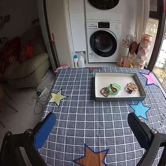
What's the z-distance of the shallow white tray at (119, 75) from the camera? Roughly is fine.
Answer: The range from the camera to the shallow white tray at (119, 75) is 55 cm.
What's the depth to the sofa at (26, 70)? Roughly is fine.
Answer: The distance from the camera to the sofa at (26, 70) is 103 cm.
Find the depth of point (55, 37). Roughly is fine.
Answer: The camera's distance to point (55, 37) comes out to 110 cm.
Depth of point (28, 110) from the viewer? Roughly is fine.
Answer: The depth of point (28, 110) is 107 cm.
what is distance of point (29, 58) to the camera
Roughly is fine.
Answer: Point (29, 58) has a depth from the camera of 134 cm.
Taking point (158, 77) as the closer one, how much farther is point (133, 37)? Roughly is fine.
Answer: Behind point (158, 77), at a greater camera distance, sits point (133, 37), by 16 cm.
